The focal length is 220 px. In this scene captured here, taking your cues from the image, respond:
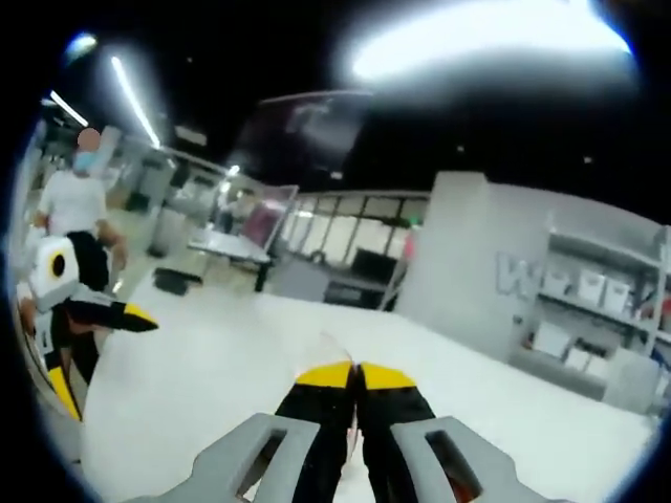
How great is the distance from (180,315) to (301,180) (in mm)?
559

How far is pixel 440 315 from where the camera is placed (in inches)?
107.37

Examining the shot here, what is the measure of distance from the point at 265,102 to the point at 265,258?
749mm

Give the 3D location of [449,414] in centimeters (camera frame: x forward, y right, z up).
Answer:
(32.4, 19.7, -30.7)

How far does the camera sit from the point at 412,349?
687 mm

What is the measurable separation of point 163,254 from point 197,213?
1770 mm

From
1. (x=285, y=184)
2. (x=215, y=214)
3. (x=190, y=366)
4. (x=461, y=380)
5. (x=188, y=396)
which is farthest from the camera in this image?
(x=215, y=214)

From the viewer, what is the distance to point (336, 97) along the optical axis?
64.5 cm

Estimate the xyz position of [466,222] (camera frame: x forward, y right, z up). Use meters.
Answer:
(2.757, 1.626, 0.497)

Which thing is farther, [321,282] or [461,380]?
[321,282]

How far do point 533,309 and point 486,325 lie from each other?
61.6 cm

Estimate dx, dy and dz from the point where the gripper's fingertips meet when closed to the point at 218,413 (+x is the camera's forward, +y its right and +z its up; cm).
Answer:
(5.6, -16.9, -13.2)

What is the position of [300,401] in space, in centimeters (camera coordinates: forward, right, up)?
(6.9, -1.8, -5.4)

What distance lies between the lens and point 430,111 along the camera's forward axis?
2.196 meters

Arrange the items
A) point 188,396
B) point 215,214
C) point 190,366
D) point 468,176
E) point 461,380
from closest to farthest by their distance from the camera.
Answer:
point 188,396
point 190,366
point 461,380
point 468,176
point 215,214

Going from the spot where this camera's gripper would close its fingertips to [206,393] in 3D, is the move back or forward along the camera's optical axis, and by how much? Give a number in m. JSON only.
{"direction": "forward", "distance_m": 0.077}

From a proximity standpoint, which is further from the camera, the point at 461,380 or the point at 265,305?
the point at 265,305

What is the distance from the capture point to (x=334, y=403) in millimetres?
70

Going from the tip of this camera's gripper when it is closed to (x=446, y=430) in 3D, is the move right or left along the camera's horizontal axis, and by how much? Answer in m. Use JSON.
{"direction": "right", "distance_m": 0.019}

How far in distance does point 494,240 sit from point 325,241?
3.811 meters

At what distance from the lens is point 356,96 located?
0.616 metres

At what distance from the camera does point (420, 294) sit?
3.045 metres

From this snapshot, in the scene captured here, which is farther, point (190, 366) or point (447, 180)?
point (447, 180)

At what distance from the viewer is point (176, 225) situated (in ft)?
9.239

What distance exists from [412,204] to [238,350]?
4.043 m

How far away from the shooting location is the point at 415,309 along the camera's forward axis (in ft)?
9.994

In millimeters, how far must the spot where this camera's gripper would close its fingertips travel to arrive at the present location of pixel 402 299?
3293
